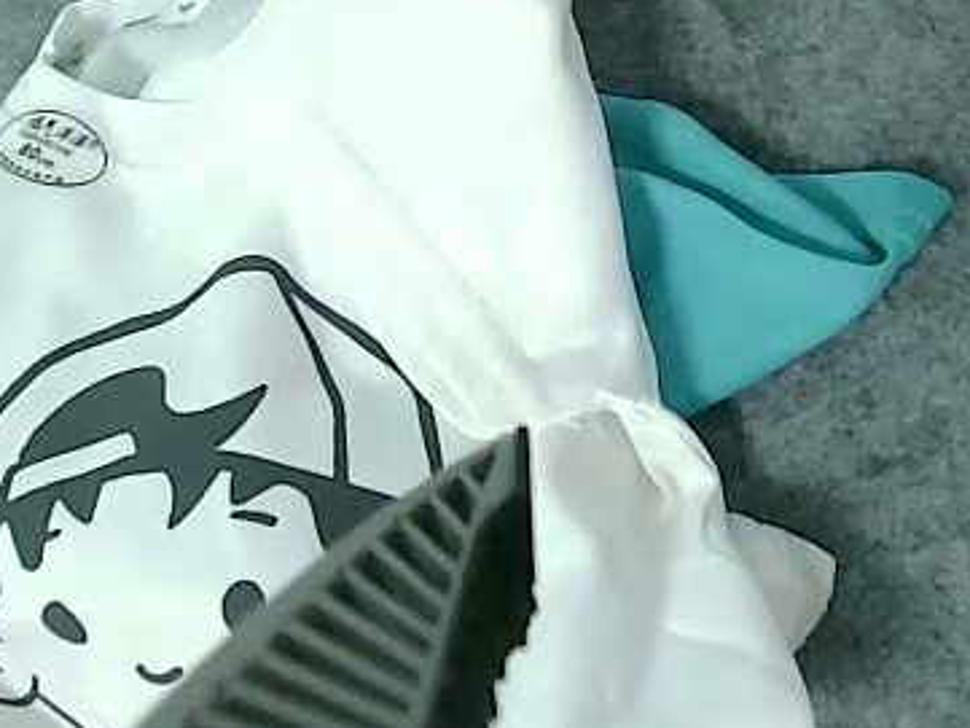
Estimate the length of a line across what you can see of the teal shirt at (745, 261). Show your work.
Real size ~ 5.8 cm
Endpoints: (704, 408), (770, 173)
Size in the image = sqrt((770 - 704)**2 + (408 - 173)**2) = 244 px
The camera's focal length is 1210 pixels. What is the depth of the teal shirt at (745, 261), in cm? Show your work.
Distance from the camera = focal length * real size / size in the image = 1210 * 5.8 / 244 = 28.8 cm
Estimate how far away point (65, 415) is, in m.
0.268
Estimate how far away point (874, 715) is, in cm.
27.5
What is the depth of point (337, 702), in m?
0.090
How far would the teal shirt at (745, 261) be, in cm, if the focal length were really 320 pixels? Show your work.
Distance from the camera = focal length * real size / size in the image = 320 * 5.8 / 244 = 7.6 cm
